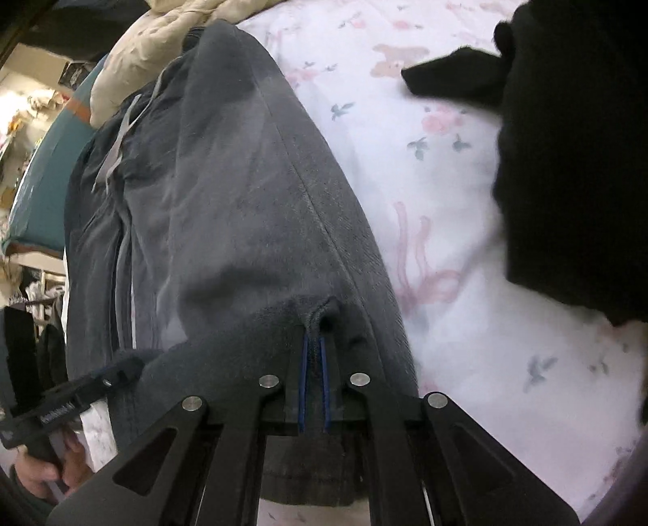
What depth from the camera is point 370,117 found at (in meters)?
0.144

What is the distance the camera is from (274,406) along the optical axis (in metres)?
0.069

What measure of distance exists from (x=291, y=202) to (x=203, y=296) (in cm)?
7.8

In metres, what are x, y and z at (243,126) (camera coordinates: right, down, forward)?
(-0.055, -0.110, 0.165)

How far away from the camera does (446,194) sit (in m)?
0.118

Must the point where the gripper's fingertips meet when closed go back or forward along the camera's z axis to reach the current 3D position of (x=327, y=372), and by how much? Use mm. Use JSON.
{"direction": "back", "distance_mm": 44}

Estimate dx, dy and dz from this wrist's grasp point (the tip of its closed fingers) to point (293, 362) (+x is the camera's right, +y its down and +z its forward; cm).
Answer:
(-0.9, -0.2, -4.1)

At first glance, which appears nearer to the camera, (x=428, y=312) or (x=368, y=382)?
(x=368, y=382)

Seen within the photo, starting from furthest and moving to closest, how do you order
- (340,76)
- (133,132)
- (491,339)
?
1. (133,132)
2. (340,76)
3. (491,339)

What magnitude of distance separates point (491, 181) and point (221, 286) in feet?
0.550

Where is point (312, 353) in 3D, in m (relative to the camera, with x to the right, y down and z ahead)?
(-0.001, 0.038, 0.107)

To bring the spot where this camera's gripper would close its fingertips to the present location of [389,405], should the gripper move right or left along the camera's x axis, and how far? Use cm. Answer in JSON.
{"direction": "right", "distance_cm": 2.1}

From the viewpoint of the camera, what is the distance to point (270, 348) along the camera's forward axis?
11.8 cm

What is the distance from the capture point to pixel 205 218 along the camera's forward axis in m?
0.155

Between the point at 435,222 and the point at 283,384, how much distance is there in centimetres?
10.5

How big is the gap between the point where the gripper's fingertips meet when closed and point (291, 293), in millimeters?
28

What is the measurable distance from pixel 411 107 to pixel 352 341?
151mm

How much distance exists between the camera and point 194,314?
0.144 m

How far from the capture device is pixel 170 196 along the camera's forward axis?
0.184m

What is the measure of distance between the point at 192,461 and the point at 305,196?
0.128 metres

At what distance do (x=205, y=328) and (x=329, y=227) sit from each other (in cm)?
9.6

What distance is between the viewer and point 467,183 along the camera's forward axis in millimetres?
114

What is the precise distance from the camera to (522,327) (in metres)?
0.091

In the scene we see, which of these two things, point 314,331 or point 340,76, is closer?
point 314,331

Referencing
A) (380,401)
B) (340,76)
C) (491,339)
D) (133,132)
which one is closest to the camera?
(380,401)

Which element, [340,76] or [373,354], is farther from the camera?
[340,76]

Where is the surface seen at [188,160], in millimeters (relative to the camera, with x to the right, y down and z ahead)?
(-108, -93, 179)
